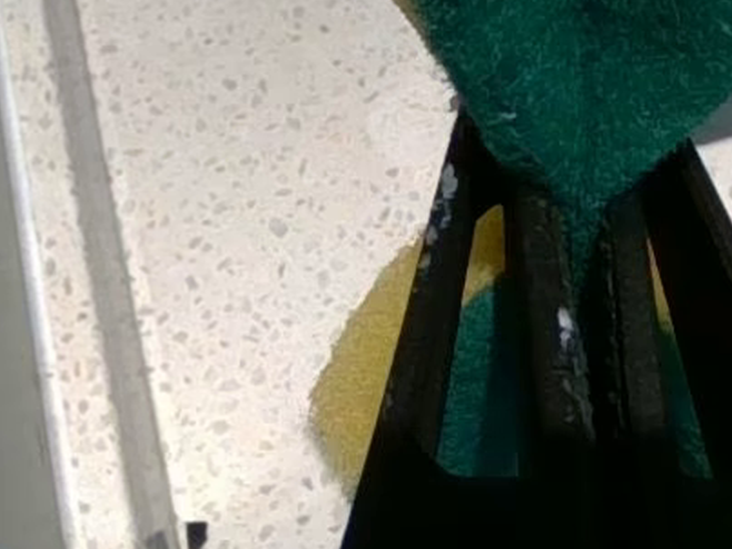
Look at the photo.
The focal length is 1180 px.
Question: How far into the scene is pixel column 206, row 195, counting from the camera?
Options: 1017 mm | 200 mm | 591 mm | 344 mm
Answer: 344 mm

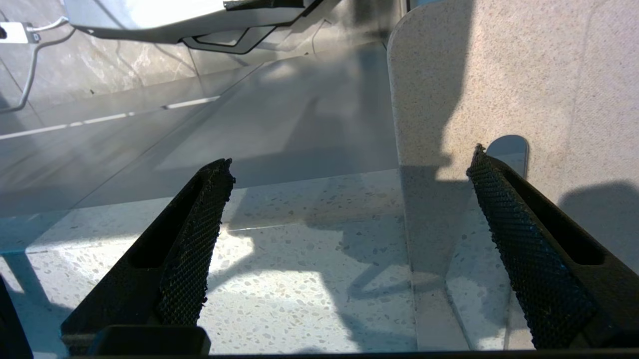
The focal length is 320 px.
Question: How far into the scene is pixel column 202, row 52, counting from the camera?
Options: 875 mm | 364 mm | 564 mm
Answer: 875 mm

